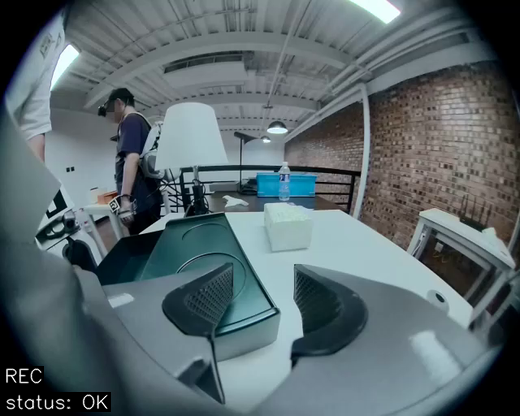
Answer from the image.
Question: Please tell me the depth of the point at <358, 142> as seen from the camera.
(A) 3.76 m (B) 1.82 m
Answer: B

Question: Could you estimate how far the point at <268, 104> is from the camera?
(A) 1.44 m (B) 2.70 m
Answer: B

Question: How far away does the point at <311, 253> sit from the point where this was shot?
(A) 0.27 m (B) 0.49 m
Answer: A

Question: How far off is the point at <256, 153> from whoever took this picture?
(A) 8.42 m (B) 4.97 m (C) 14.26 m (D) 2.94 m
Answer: B

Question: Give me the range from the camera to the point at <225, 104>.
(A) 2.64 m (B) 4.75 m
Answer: A

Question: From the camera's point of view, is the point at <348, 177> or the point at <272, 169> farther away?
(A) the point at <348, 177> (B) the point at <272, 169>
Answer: A

